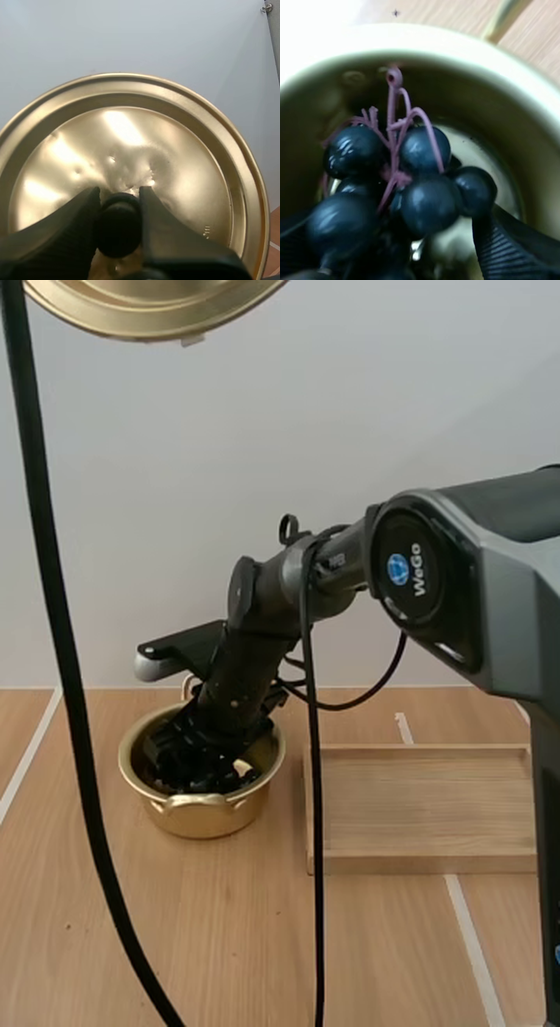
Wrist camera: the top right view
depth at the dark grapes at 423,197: 7.6 cm
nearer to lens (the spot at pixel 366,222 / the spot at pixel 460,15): the spot at pixel 366,222
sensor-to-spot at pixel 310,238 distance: 8.0 cm
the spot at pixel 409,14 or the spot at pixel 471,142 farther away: the spot at pixel 409,14
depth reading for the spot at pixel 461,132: 13.6 cm
